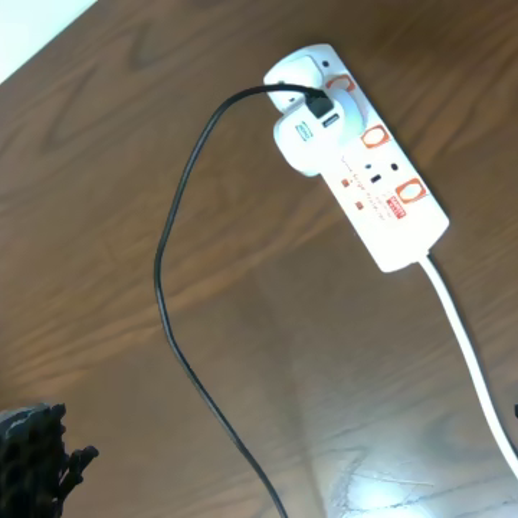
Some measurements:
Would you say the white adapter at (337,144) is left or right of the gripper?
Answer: Right.
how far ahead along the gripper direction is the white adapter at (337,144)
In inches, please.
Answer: ~11.5 in.
